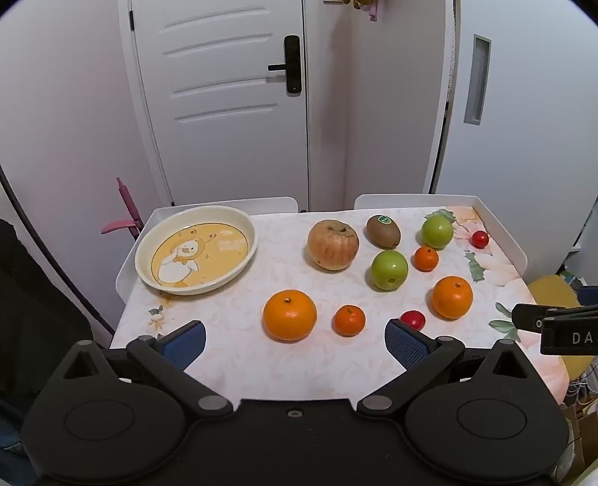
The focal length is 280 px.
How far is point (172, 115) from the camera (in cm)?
111.4
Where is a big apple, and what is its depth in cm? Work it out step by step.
Pixel: (332, 245)
Edges: (308, 235), (356, 255)
Apparent span = √((356 − 308)² + (255 − 235)²) = 52 px
Actual span ≈ 7.2 cm
Distance from the camera = focal length × actual span / apparent span = 280 × 7.2 / 52 = 38.8 cm
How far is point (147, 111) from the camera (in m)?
1.07
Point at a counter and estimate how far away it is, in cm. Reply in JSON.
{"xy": [232, 359], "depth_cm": 30.7}
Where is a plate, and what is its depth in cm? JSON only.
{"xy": [148, 274], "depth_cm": 38.6}
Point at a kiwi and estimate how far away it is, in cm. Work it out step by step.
Pixel: (382, 232)
Edges: (366, 222), (400, 239)
Apparent span = √((400 − 366)² + (239 − 222)²) = 38 px
Actual span ≈ 6.2 cm
Distance from the camera = focal length × actual span / apparent span = 280 × 6.2 / 38 = 45.7 cm
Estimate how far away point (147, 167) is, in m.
1.25
